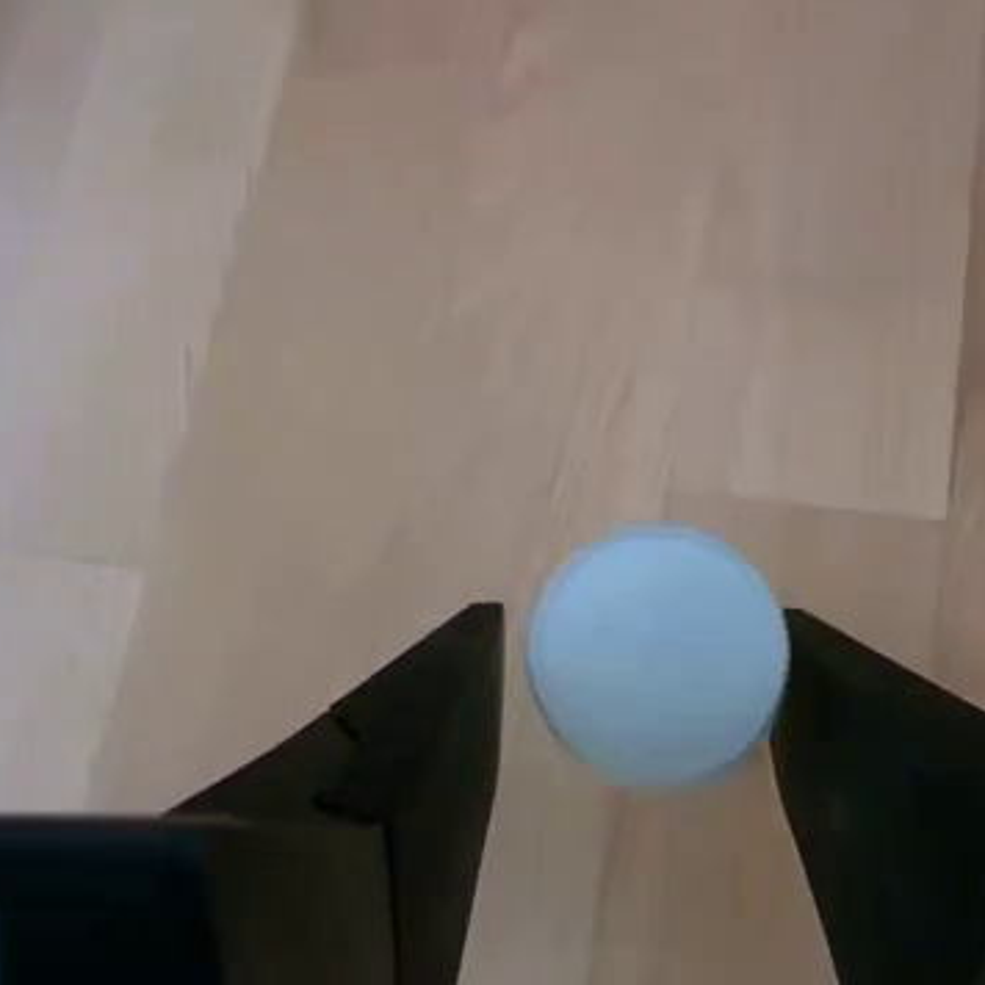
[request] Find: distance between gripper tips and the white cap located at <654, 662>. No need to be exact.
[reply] About 0.02 meters.
